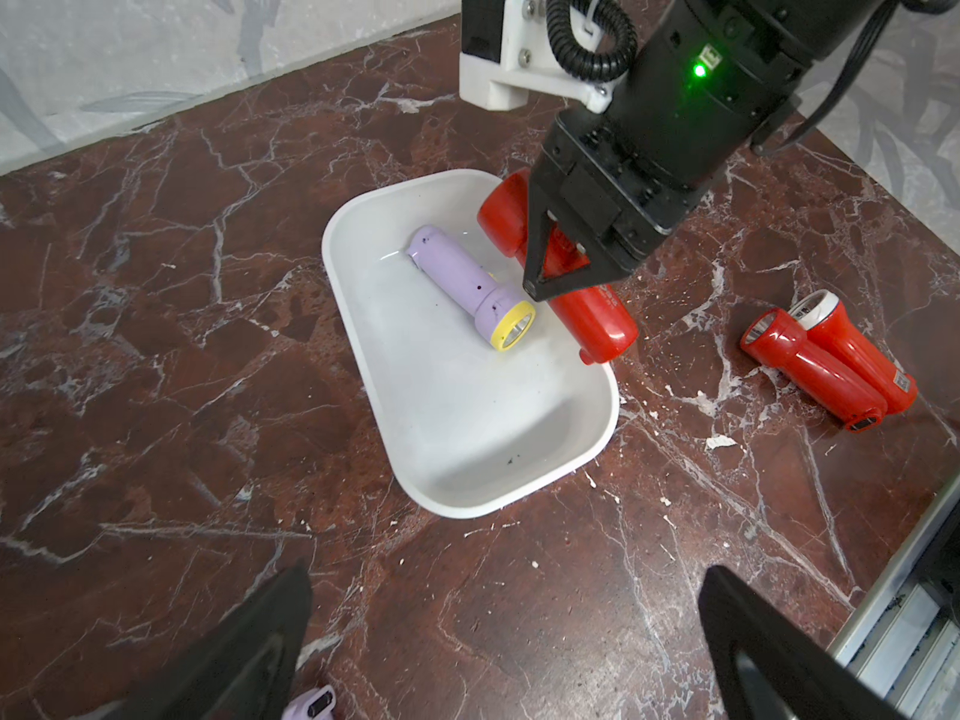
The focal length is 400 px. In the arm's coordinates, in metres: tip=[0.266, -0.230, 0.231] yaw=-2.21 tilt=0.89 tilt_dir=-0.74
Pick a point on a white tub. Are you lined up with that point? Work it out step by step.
White tub: pixel (492, 504)
Spot straight below the gripper: (467, 559)
Offset right in the image ≈ 0.012 m
Offset up in the image ≈ 0.031 m
Image right, in the arm's axes = (cos(yaw), sin(yaw)) = (cos(-2.21), sin(-2.21)) = (-0.597, -0.803)
Image up, in the arm's axes = (-sin(yaw), cos(yaw)) = (0.803, -0.597)
Move = offset right · image right + offset up · image up = 0.012 · (-0.597, -0.803) + 0.031 · (0.803, -0.597) = (0.018, -0.028) m
New position = tip + move = (0.266, -0.230) + (0.018, -0.028) = (0.284, -0.258) m
Distance to move = √(0.018² + (-0.028)²) = 0.033 m
Lined up (within 0.02 m)? 0.033 ≥ 0.02, so no
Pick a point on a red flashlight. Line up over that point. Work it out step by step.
Red flashlight: pixel (597, 318)
Spot straight below the gripper: (467, 559)
Offset right in the image ≈ 0.070 m
Offset up in the image ≈ 0.127 m
Image right, in the arm's axes = (cos(yaw), sin(yaw)) = (cos(-2.21), sin(-2.21)) = (-0.597, -0.803)
Image up, in the arm's axes = (-sin(yaw), cos(yaw)) = (0.803, -0.597)
Move = offset right · image right + offset up · image up = 0.070 · (-0.597, -0.803) + 0.127 · (0.803, -0.597) = (0.060, -0.132) m
New position = tip + move = (0.266, -0.230) + (0.060, -0.132) = (0.326, -0.362) m
Distance to move = √(0.060² + (-0.132)²) = 0.145 m
Lined up before the move (within 0.02 m)? 0.145 ≥ 0.02, so no
